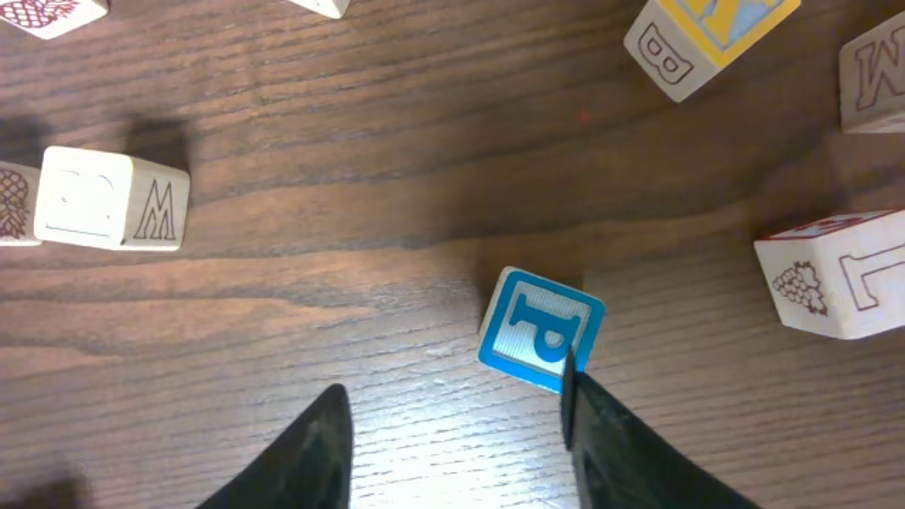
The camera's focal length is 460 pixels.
Calculate the end-effector-frame translation, excluding approach, that aligns the gripper with the cube at (x=20, y=177). (in mm)

156 millimetres to the left and 27 millimetres up

I need to line up with the yellow block at (x=724, y=23). How far sideways (mm)?

78 millimetres to the right

Camera distance of the yellow block at (x=724, y=23) (mm)?

about 129 millimetres

Along the direction of approach, how far does the cube at (x=20, y=177) lie ahead of the tips (mm)?

about 89 millimetres

